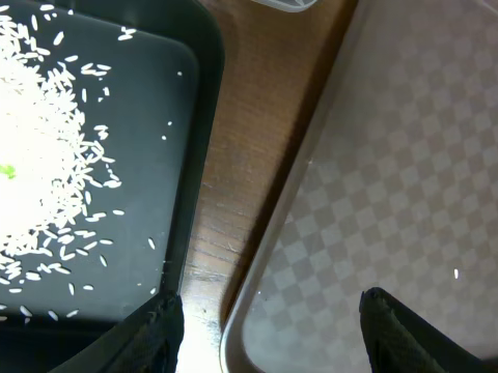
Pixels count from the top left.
fingers to the black tray at (159,96) forward along the gripper's pointing direction = 109 mm
sideways and up-down fingertip shift to the black tray at (159,96) = left by 57 mm, up by 37 mm
